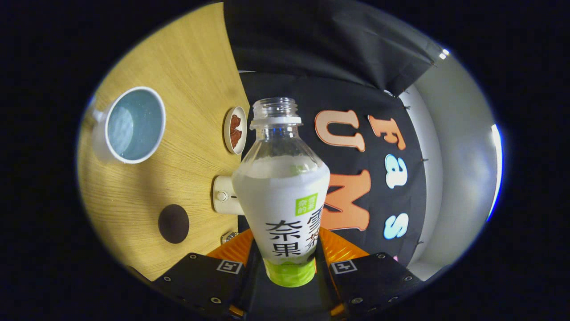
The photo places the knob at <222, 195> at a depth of 14.6 inches.
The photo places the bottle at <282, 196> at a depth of 2.7 inches.
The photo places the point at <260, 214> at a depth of 2.9 inches.
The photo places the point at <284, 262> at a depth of 3.7 inches.
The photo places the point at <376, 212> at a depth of 25.2 inches.
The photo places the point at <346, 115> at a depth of 31.2 inches.
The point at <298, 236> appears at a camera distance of 3.2 inches.
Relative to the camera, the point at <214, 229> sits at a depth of 14.6 inches.
